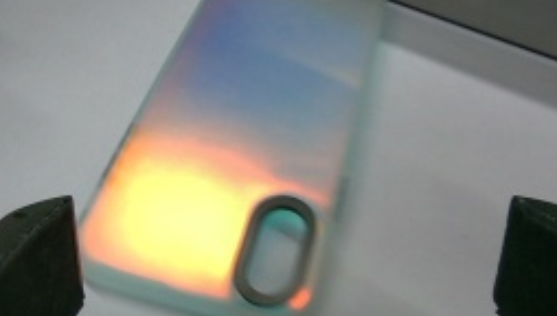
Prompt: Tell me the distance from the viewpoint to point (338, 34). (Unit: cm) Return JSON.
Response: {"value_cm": 19.6}

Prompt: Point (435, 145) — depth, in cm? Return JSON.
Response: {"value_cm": 16.1}

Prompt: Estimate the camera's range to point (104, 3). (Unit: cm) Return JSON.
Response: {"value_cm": 21.6}

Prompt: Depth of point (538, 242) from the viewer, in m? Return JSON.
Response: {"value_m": 0.084}

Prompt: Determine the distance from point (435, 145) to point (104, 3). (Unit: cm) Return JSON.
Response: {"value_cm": 15.6}

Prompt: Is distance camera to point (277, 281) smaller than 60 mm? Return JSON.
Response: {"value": false}

